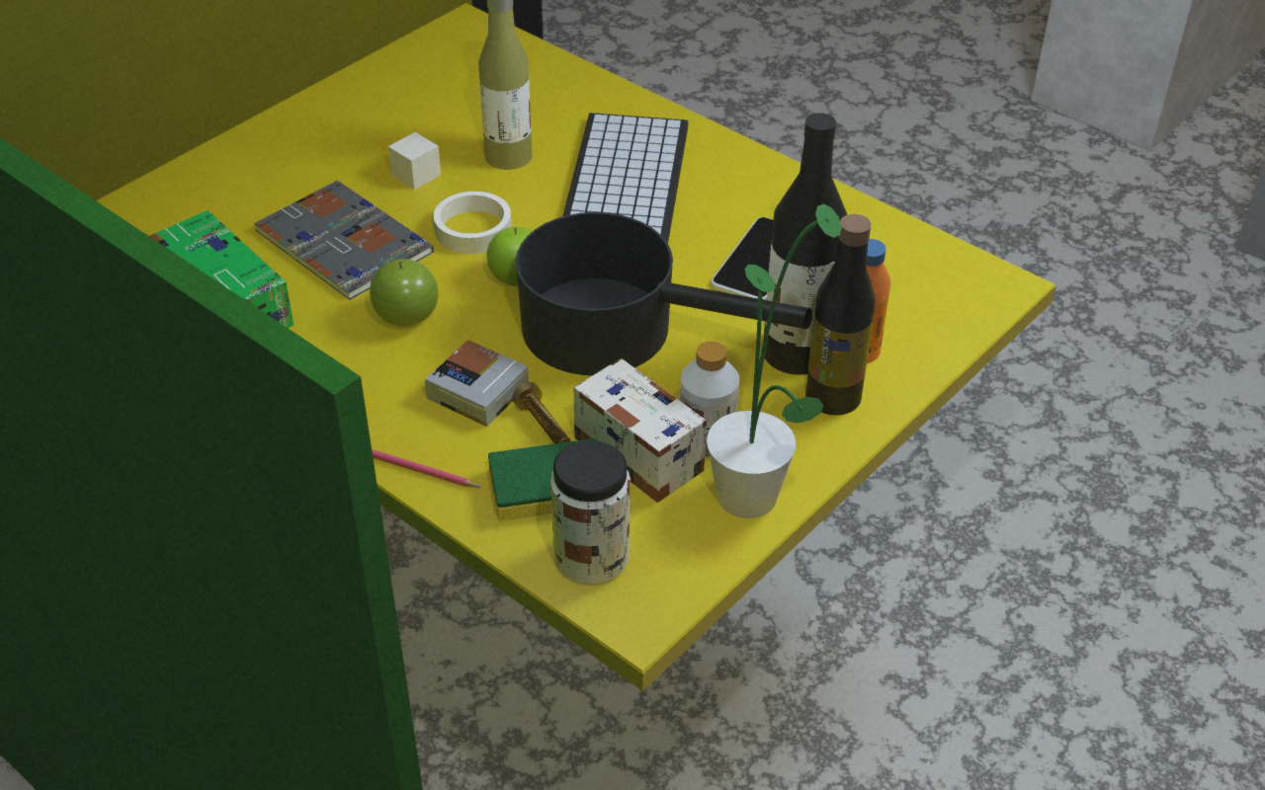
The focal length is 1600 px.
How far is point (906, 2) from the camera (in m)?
3.67
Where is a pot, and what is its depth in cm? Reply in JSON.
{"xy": [607, 278], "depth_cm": 184.3}
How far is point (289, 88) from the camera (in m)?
2.11
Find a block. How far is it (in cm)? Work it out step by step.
Position in the image: (414, 160)
Edge pixels: (391, 173), (438, 148)
Span in the image = sqrt((438 - 391)^2 + (173 - 148)^2) = 53 px
Actual span ≈ 6.6 cm
Depth = focal length * actual span / span in the image = 1600 * 6.6 / 53 = 199.2 cm
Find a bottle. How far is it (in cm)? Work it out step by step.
Position in the image: (843, 323)
Edge pixels: (814, 311), (873, 318)
Span in the image = sqrt((873 - 814)^2 + (318 - 311)^2) = 59 px
Actual span ≈ 5.9 cm
Depth = focal length * actual span / span in the image = 1600 * 5.9 / 59 = 160.0 cm
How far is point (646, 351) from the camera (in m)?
1.73
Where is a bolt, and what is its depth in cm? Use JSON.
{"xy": [533, 403], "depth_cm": 166.6}
